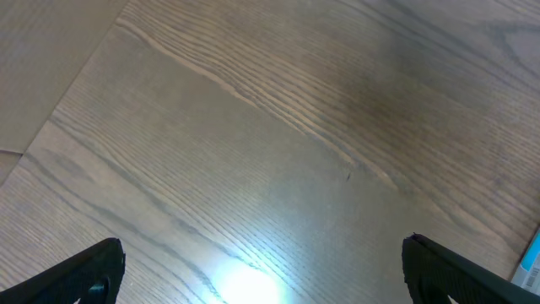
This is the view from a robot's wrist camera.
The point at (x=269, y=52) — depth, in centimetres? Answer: Approx. 40.1 cm.
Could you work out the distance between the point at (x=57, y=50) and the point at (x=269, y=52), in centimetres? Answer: Approx. 32.0 cm.
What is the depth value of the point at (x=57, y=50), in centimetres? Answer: Approx. 40.9 cm.
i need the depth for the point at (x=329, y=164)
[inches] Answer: Approx. 14.4 in.
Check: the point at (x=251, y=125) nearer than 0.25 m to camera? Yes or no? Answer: No.
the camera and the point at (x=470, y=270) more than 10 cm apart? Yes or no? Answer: No.
